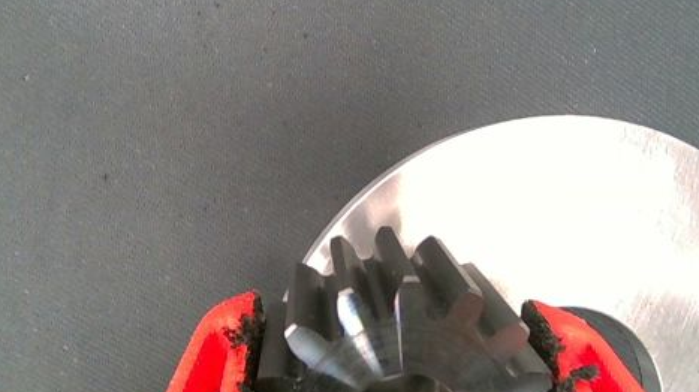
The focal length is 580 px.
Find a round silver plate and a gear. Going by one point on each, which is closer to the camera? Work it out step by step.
Round silver plate: pixel (600, 214), depth ≈ 13.8 cm
Gear: pixel (401, 371), depth ≈ 7.7 cm
Depths: 7.7 < 13.8
Closer: gear
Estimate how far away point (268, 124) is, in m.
0.134
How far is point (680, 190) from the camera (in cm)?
14.1
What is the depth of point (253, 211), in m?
0.136
